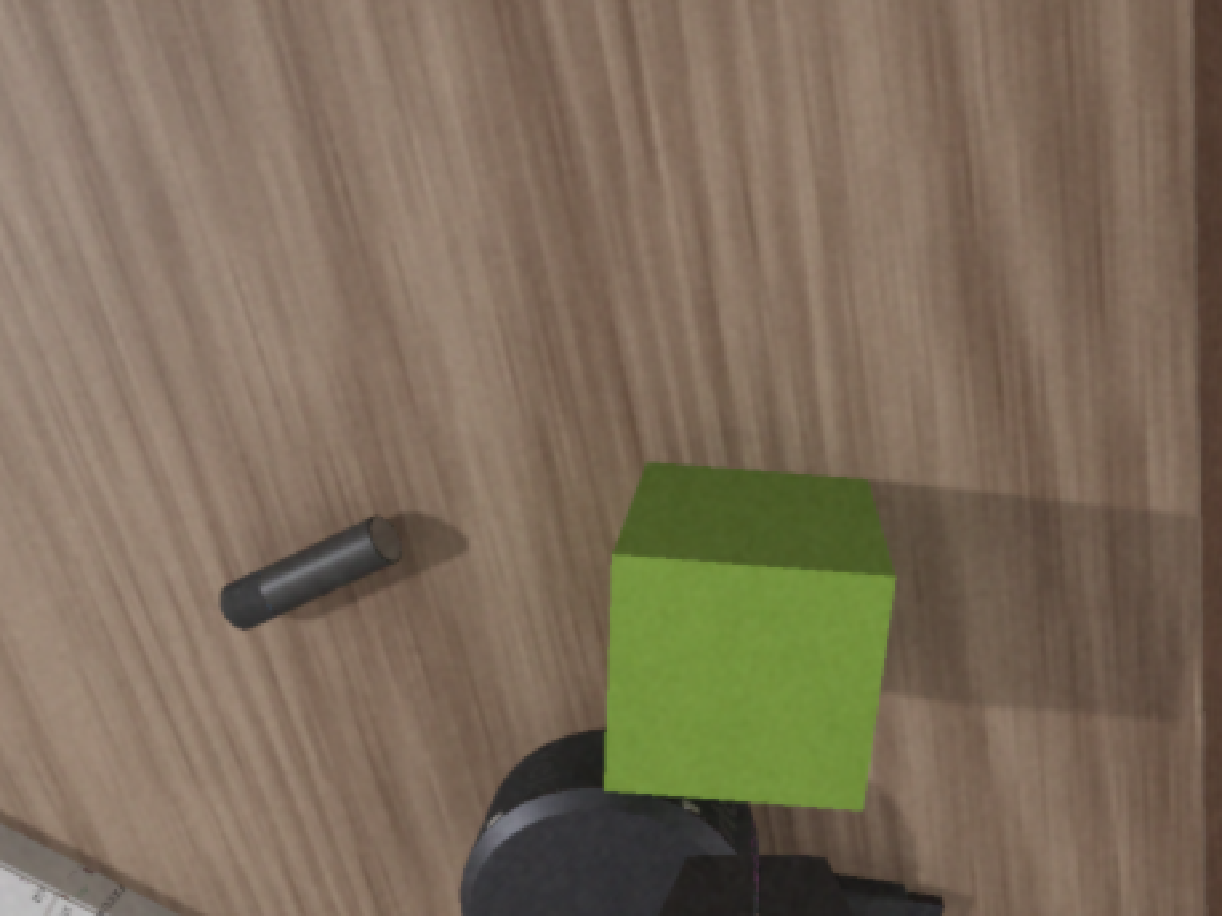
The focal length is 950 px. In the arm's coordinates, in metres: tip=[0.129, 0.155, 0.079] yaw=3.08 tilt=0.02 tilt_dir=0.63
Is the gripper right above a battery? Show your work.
Battery: at (310, 573)
Spot straight below the gripper: (763, 438)
Offset right in the picture ≈ -0.122 m
Offset up in the picture ≈ -0.034 m
Picture right, in the arm's axes = (cos(yaw), sin(yaw)) = (cos(3.08), sin(3.08)) = (-0.998, 0.062)
Picture up, in the arm's axes = (-sin(yaw), cos(yaw)) = (-0.062, -0.998)
Move = offset right * picture right + offset up * picture up = -0.122 * (-0.998, 0.062) + (-0.034) * (-0.062, -0.998) = (0.124, 0.026) m
Goal = tip + move = (0.129, 0.155) + (0.124, 0.026) = (0.253, 0.181) m
Distance to move = sqrt(0.124^2 + 0.026^2) = 0.127 m
Lined up (within 0.02 m)? 0.127 >= 0.02, so no
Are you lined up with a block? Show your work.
Block: at (746, 637)
Spot straight below the gripper: (763, 438)
Offset right in the picture ≈ -0.003 m
Offset up in the picture ≈ -0.026 m
Picture right, in the arm's axes = (cos(yaw), sin(yaw)) = (cos(3.08), sin(3.08)) = (-0.998, 0.062)
Picture up, in the arm's axes = (-sin(yaw), cos(yaw)) = (-0.062, -0.998)
Move = offset right * picture right + offset up * picture up = -0.003 * (-0.998, 0.062) + (-0.026) * (-0.062, -0.998) = (0.005, 0.026) m
Goal = tip + move = (0.129, 0.155) + (0.005, 0.026) = (0.134, 0.181) m
Distance to move = sqrt(0.005^2 + 0.026^2) = 0.026 m
Lined up (within 0.02 m)? 0.026 >= 0.02, so no
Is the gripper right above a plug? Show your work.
Plug: at (890, 906)
Spot straight below the gripper: (763, 438)
Offset right in the picture ≈ 0.039 m
Offset up in the picture ≈ -0.148 m
Picture right, in the arm's axes = (cos(yaw), sin(yaw)) = (cos(3.08), sin(3.08)) = (-0.998, 0.062)
Picture up, in the arm's axes = (-sin(yaw), cos(yaw)) = (-0.062, -0.998)
Move = offset right * picture right + offset up * picture up = 0.039 * (-0.998, 0.062) + (-0.148) * (-0.062, -0.998) = (-0.030, 0.150) m
Goal = tip + move = (0.129, 0.155) + (-0.030, 0.150) = (0.099, 0.305) m
Distance to move = sqrt((-0.030)^2 + 0.150^2) = 0.153 m
Lined up (within 0.02 m)? 0.153 >= 0.02, so no
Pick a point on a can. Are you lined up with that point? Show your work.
Can: at (581, 874)
Spot straight below the gripper: (763, 438)
Offset right in the picture ≈ -0.049 m
Offset up in the picture ≈ -0.114 m
Picture right, in the arm's axes = (cos(yaw), sin(yaw)) = (cos(3.08), sin(3.08)) = (-0.998, 0.062)
Picture up, in the arm's axes = (-sin(yaw), cos(yaw)) = (-0.062, -0.998)
Move = offset right * picture right + offset up * picture up = -0.049 * (-0.998, 0.062) + (-0.114) * (-0.062, -0.998) = (0.056, 0.111) m
Goal = tip + move = (0.129, 0.155) + (0.056, 0.111) = (0.185, 0.266) m
Distance to move = sqrt(0.056^2 + 0.111^2) = 0.124 m
Lined up (within 0.02 m)? 0.124 >= 0.02, so no
